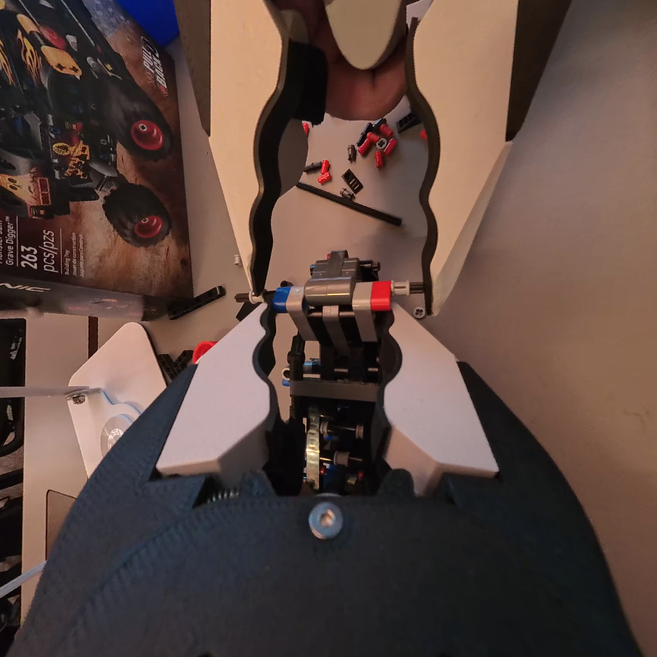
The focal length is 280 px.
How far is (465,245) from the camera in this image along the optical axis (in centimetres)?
10.1

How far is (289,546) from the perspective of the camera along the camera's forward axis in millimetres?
46

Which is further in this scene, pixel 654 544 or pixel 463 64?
pixel 654 544

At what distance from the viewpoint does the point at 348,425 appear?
14.8cm

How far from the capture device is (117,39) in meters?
0.233

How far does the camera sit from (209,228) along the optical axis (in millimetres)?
263

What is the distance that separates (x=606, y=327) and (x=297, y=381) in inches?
6.56

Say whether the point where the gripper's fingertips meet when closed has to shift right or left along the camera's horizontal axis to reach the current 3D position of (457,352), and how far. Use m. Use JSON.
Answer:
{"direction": "right", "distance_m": 0.082}

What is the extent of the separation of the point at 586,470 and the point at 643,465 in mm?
23

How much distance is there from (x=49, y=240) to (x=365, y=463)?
0.234 metres

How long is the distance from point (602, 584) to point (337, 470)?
4.66 inches

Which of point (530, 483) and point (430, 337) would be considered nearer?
point (530, 483)

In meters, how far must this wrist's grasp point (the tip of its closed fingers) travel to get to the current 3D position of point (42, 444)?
0.475

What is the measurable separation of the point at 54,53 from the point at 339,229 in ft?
0.748

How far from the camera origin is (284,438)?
0.148 m

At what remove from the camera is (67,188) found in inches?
7.29

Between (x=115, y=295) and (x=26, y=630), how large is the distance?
0.724ft

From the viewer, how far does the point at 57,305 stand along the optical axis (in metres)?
0.206

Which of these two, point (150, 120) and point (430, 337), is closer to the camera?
point (430, 337)

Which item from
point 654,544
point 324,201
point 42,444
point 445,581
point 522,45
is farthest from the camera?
point 42,444

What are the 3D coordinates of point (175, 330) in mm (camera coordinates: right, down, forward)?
(-154, 2, 277)

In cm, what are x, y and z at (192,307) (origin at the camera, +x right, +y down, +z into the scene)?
(-12.8, -2.0, 26.0)

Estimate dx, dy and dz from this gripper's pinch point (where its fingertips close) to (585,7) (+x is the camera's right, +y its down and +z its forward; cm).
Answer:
(14.3, -16.4, 0.2)

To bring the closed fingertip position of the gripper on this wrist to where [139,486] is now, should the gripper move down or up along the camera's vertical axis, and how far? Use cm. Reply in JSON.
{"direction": "down", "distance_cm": 4.9}

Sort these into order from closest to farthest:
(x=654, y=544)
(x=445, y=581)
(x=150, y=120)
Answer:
(x=445, y=581) → (x=654, y=544) → (x=150, y=120)

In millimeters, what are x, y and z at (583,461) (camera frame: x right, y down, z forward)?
(137, 72, 148)

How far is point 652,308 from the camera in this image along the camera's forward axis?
0.458ft
